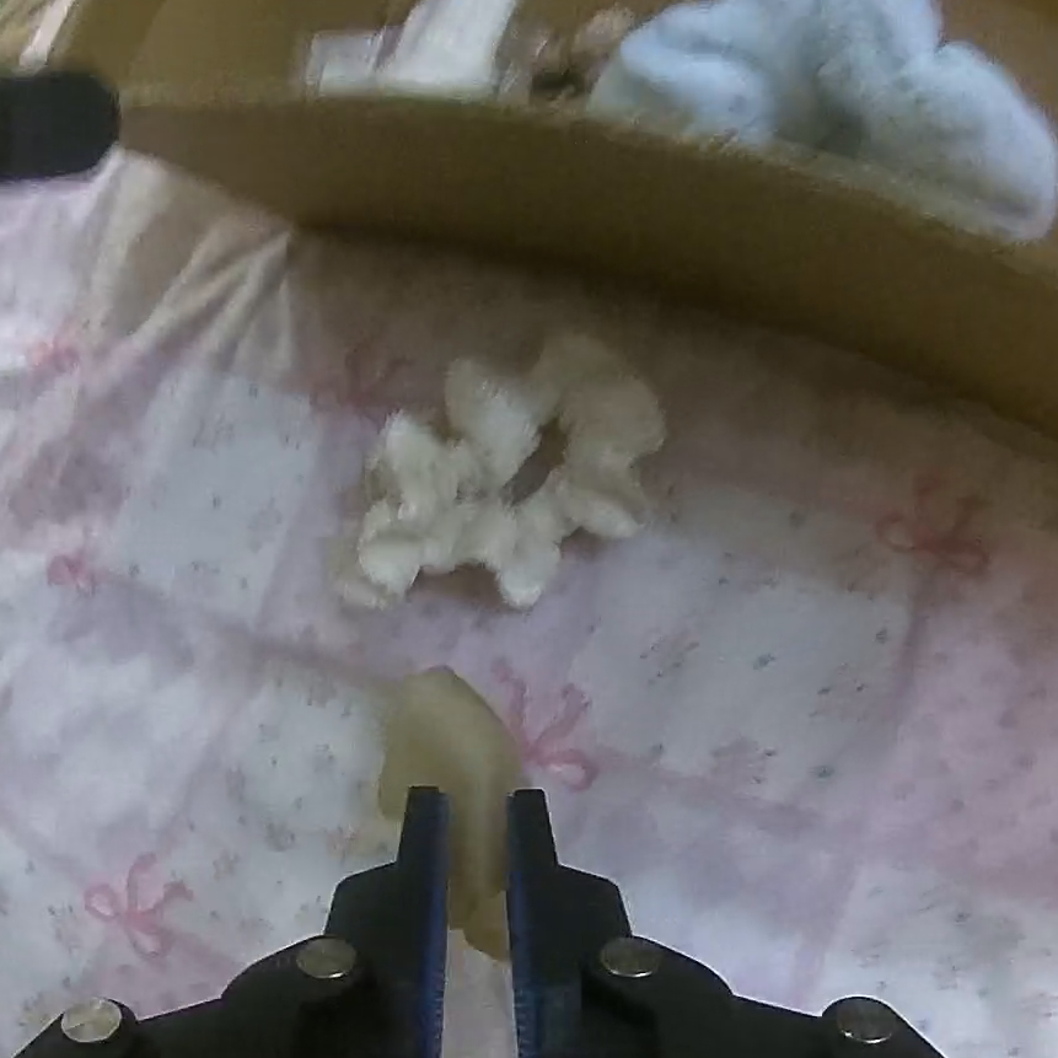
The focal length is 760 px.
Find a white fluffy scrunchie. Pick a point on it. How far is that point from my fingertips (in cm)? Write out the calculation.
Where the fingertips would meet: pixel (483, 830), depth ≈ 12.9 cm
White fluffy scrunchie: pixel (438, 494), depth ≈ 12.8 cm
Forward = object depth − fingertip depth = 12.8 − 12.9 = -0.1 cm
Right of the fingertips ≈ -0.8 cm
Down from the fingertips ≈ -5.8 cm
Total distance = √(forward² + right² + down²) = √((-0.1)² + (-0.8)² + (-5.8)²) = 5.9 cm
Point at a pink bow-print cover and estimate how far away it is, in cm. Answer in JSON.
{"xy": [916, 715], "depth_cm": 12.3}
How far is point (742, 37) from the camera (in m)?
0.105
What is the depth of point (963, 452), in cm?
12.8
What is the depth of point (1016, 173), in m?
0.089
